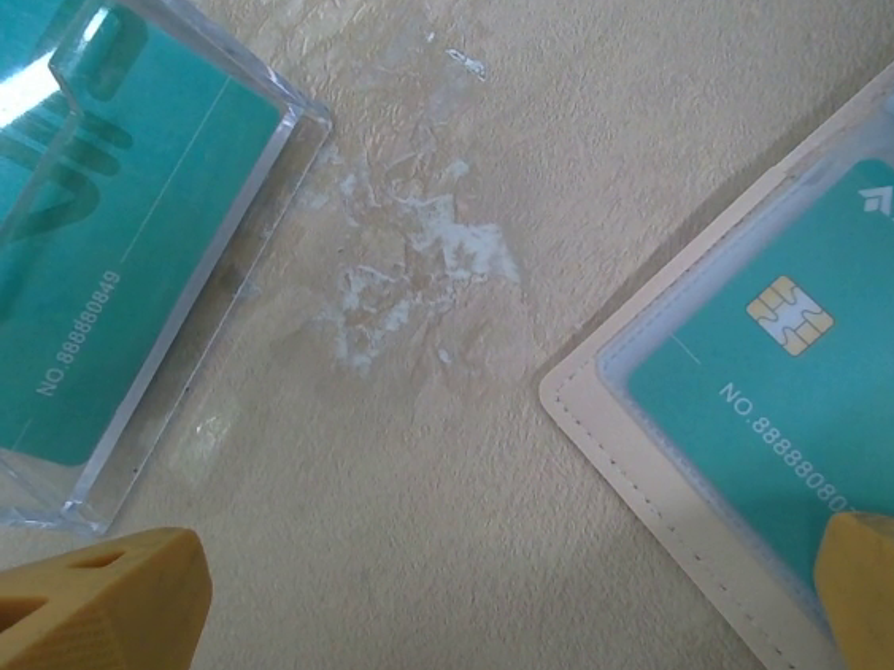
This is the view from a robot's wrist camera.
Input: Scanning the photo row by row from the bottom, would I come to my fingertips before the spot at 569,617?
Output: no
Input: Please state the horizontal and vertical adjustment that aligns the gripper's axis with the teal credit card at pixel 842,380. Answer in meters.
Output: right: 0.053; up: 0.020
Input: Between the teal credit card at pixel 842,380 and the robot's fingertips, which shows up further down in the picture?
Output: the robot's fingertips
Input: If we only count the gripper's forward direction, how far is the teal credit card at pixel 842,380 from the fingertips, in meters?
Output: 0.015
